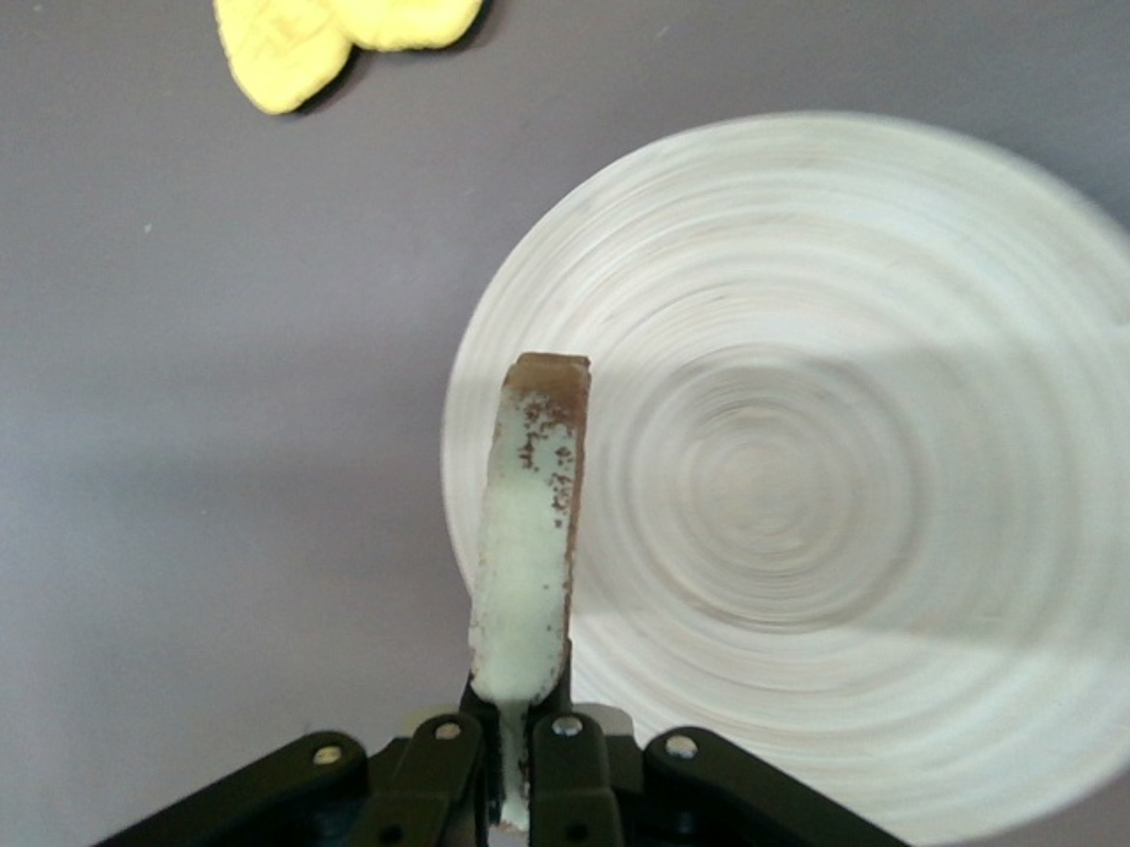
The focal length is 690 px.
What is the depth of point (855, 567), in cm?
28.3
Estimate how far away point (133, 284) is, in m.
0.481
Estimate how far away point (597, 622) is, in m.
0.341
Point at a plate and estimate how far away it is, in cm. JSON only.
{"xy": [850, 325], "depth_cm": 26.4}
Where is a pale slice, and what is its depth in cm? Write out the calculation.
Pixel: (535, 466)
Edge pixels: (473, 586), (568, 593)
Apparent size = √((568 - 473)² + (593 - 586)²) = 95 px
Actual size ≈ 1.9 cm
Depth = focal length · actual size / apparent size = 690 · 1.9 / 95 = 13.8 cm
